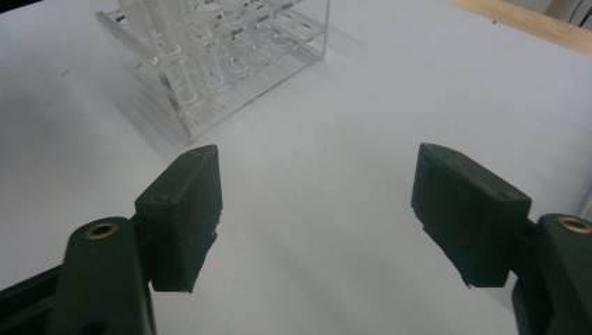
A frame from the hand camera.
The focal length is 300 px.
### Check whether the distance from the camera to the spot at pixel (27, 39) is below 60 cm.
yes

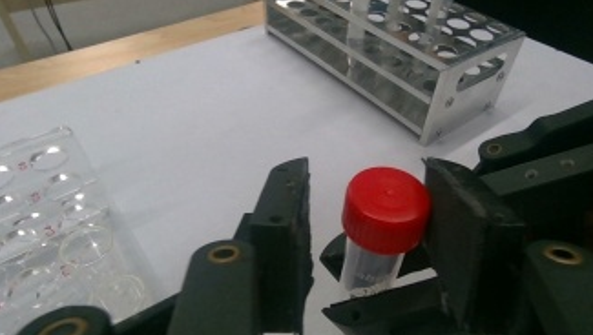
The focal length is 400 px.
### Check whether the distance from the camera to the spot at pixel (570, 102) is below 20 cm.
no

